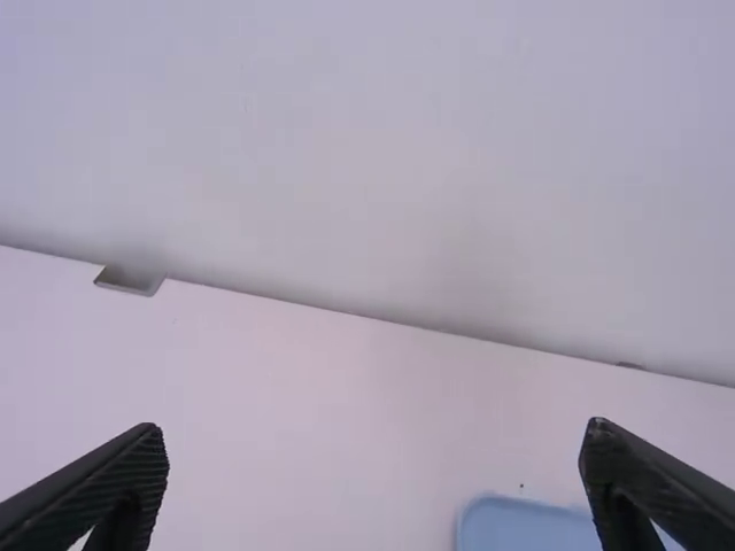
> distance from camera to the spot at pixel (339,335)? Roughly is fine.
474 mm
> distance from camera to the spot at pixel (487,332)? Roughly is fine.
519 mm
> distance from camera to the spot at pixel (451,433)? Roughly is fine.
412 mm
